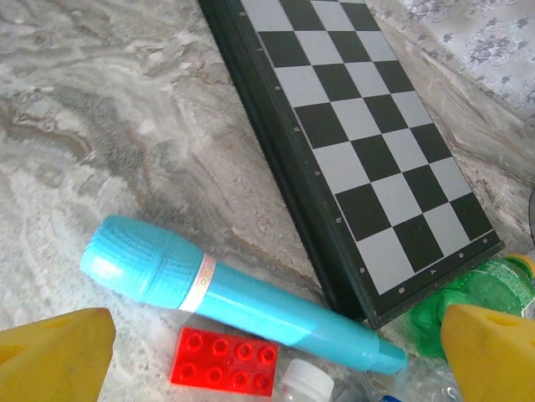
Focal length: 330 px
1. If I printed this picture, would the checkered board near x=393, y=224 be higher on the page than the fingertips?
yes
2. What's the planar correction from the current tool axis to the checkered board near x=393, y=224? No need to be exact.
right: 9 centimetres, down: 6 centimetres
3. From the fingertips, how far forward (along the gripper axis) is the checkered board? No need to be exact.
16 centimetres
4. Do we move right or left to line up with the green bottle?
right
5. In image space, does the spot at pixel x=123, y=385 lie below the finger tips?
yes
